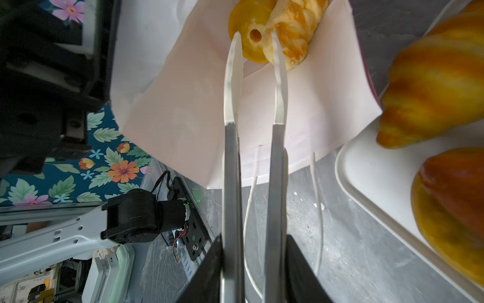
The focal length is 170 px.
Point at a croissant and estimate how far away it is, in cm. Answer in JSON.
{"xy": [434, 96], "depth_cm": 13.3}
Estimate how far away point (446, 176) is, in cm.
11.2
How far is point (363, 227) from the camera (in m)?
0.189
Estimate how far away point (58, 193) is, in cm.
52.2
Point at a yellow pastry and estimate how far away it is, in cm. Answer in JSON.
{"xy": [296, 16], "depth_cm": 17.0}
